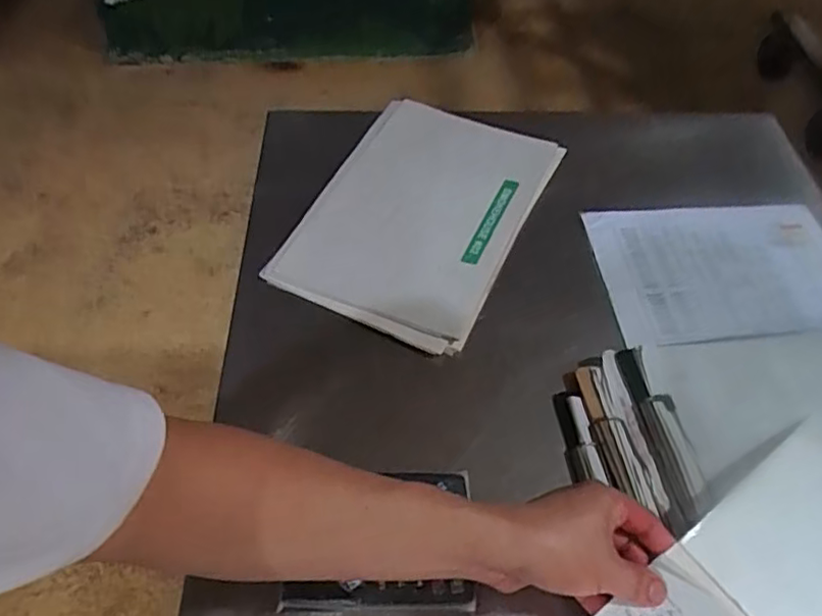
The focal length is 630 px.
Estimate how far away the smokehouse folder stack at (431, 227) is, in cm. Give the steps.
Opposite edges: (459, 115), (352, 320)
Real size ≈ 27.5 cm
Apparent size = sqrt((459 - 352)^2 + (320 - 115)^2) = 231 px
Distance from the camera = focal length * real size / apparent size = 630 * 27.5 / 231 = 75.0 cm
